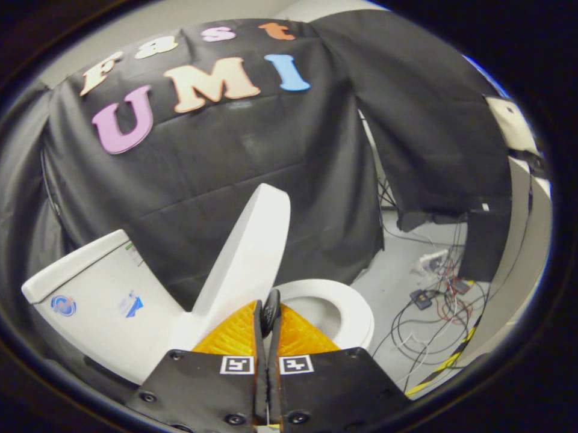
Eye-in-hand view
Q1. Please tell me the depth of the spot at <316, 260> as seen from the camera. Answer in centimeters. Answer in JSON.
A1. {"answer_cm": 85.9}

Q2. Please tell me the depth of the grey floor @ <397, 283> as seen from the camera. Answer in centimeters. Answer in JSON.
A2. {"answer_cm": 65.2}

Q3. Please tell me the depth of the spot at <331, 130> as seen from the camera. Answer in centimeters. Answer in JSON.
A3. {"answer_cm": 75.1}

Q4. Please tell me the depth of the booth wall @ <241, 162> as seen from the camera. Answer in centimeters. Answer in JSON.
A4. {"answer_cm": 65.8}

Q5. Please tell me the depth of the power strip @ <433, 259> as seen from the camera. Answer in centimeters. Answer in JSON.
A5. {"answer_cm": 67.2}

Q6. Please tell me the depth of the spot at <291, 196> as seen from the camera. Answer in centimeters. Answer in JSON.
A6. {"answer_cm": 75.4}

